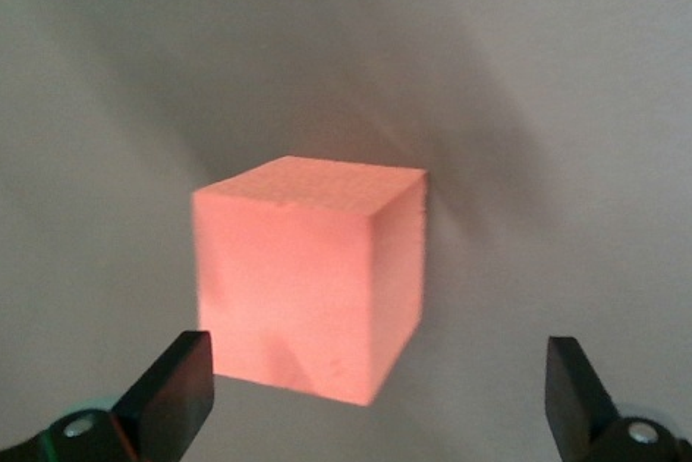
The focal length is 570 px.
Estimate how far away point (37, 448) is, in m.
0.101
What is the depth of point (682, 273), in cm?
19.5
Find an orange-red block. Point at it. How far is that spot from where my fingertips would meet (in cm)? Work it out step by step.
Where the fingertips would meet: pixel (380, 364), depth ≈ 16.4 cm
Orange-red block: pixel (310, 242), depth ≈ 15.8 cm
Forward = object depth - fingertip depth = 15.8 - 16.4 = -0.6 cm
Right of the fingertips ≈ -1.9 cm
Down from the fingertips ≈ -3.6 cm
Total distance = √(forward² + right² + down²) = √((-0.6)² + (-1.9)² + (-3.6)²) = 4.1 cm
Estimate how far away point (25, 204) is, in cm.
26.9
